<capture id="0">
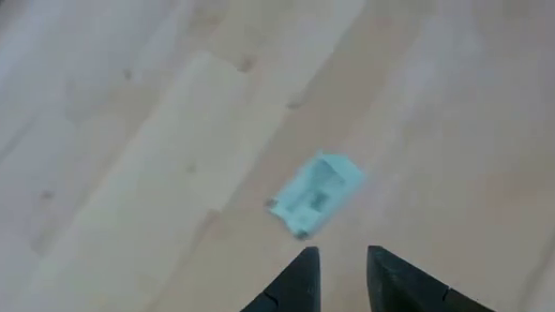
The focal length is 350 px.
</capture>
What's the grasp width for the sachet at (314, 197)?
1.4 inches
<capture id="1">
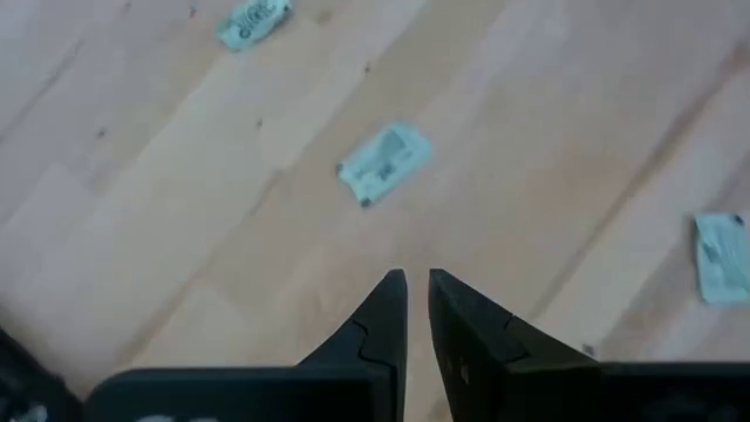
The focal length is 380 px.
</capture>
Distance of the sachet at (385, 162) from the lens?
10.0 inches
